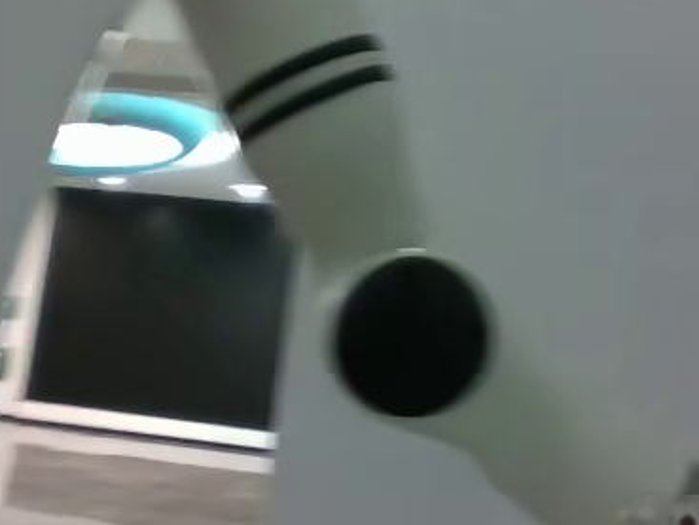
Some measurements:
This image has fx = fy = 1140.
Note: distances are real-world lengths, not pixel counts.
* **distance from the spot at (252, 256) to the spot at (305, 410):** 558.3 cm
* **the spot at (180, 313) depth:** 642.0 cm
* **farther from lens, the spot at (139, 247) or the spot at (305, 410):** the spot at (139, 247)
* **depth reading for the spot at (252, 256):** 634.0 cm
* **the spot at (665, 131) ↔ the spot at (457, 196) distance:** 13.9 cm
* **distance camera to the spot at (457, 196):** 76.0 cm
